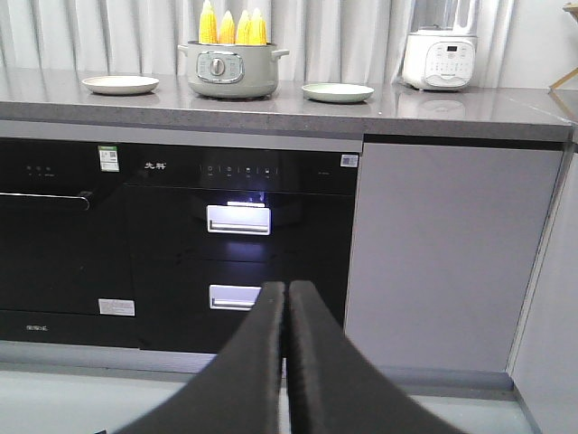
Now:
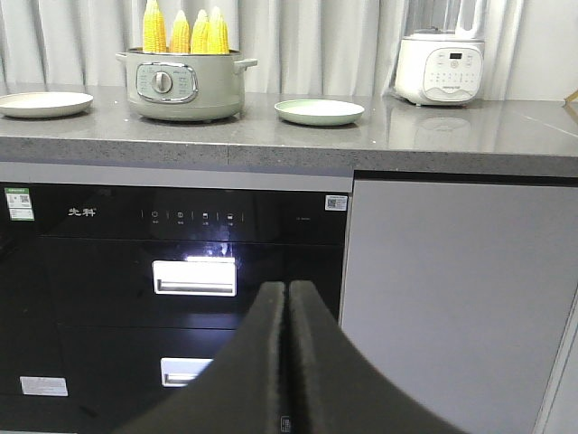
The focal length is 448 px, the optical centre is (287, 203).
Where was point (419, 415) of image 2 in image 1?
on the gripper
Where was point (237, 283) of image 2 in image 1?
[271, 224]
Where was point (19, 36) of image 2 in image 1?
[89, 32]
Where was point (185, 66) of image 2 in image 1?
[234, 54]
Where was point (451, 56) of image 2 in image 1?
[448, 49]
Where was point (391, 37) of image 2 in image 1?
[400, 33]
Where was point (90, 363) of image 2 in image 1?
[154, 288]
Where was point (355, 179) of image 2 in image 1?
[364, 142]
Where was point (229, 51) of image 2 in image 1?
[266, 43]
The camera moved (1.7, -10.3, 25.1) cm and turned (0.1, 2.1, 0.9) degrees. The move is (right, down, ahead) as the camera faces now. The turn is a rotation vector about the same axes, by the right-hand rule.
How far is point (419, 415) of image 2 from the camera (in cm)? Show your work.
In image 1: it moves with the camera, so can't triangulate
Depth ≈ 6.4 cm
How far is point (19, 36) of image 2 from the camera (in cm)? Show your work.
In image 1: (89, 32)
Lens distortion: small
Without the rotation = (89, 32) rotated by (-0.1, -2.1, -0.9) degrees = (66, 33)
Parallax in x = 66 − 19 = 47 px
Pixels from centre = 66 − 287 = -221 px
Depth = (focal length × move right − pixels from centre × move ahead) ÷ parallax = (448 × 1.7 − (-221) × 25.1) ÷ 47 = (761.6 − (-5547.1)) ÷ 47 = 6308.7 ÷ 47 = 134.2 cm
